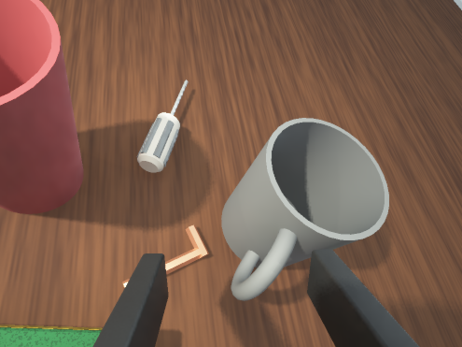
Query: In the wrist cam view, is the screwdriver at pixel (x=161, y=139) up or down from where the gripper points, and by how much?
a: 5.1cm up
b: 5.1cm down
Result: a
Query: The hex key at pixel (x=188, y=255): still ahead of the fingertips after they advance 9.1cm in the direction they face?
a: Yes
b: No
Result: b
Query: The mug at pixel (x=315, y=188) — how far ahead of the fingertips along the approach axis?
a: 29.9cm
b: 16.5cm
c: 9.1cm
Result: c
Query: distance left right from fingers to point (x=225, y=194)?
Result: 0.2cm left
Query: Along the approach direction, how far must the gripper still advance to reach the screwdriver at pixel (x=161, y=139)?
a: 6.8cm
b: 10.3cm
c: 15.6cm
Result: b
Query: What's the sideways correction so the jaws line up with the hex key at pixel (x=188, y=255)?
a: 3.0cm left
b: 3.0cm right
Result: a
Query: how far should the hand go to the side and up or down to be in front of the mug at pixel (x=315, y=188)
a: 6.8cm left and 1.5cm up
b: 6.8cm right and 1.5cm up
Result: b
